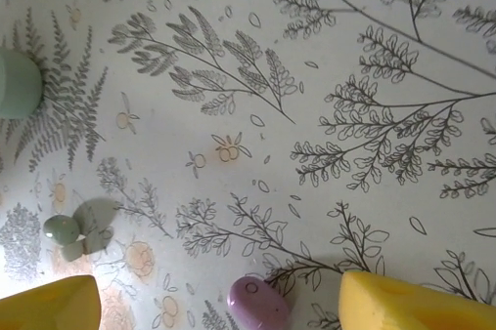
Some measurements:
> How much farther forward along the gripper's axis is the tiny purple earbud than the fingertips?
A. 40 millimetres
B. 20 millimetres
B
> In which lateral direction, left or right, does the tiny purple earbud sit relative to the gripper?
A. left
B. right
B
